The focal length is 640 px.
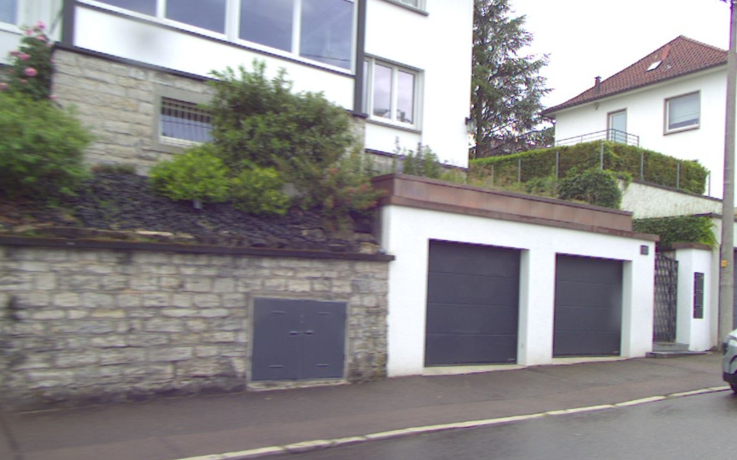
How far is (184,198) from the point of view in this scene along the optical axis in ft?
29.4

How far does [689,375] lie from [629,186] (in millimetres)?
8896

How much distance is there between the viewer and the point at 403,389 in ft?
29.1

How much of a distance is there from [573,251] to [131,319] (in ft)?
29.1

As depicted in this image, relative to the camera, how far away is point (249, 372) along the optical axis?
8465 millimetres

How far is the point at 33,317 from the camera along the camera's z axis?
6989 millimetres

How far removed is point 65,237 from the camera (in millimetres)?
7167

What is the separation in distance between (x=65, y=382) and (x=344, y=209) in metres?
4.98

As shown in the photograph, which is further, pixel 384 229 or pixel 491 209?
pixel 491 209

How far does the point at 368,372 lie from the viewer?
31.5 feet

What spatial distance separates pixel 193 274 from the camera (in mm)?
8116

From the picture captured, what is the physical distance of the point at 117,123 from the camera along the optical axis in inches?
425

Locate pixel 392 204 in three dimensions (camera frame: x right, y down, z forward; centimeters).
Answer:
(38, -38, 1019)

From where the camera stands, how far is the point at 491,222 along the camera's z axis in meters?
11.4

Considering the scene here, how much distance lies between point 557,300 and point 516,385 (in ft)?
12.2

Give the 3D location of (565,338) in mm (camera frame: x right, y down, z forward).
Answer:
(3923, 2084, 12840)

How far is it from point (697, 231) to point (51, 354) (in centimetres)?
1444

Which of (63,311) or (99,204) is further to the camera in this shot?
(99,204)

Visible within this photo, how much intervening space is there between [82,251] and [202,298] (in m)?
1.58

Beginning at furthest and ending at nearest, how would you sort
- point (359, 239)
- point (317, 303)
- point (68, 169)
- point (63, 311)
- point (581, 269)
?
1. point (581, 269)
2. point (359, 239)
3. point (317, 303)
4. point (68, 169)
5. point (63, 311)

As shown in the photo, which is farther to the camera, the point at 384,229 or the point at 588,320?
the point at 588,320

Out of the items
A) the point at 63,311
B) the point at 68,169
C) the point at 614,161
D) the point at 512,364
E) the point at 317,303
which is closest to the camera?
the point at 63,311

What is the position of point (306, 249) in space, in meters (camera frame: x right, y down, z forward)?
(-0.89, 0.27, 9.06)
